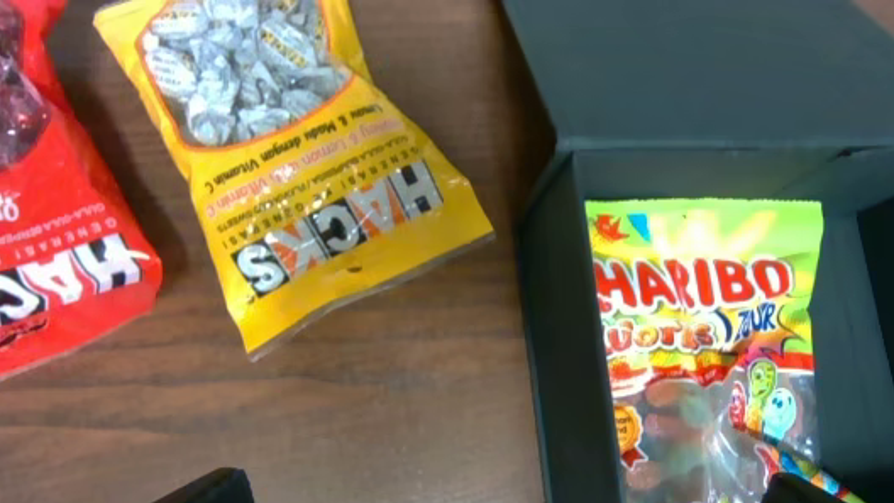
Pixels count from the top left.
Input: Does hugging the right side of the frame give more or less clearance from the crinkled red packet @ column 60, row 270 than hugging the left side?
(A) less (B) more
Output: B
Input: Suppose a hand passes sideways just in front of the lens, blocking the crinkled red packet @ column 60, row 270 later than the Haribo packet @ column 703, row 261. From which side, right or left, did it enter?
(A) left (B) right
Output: B
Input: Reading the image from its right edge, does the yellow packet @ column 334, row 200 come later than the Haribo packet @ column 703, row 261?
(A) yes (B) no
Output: A
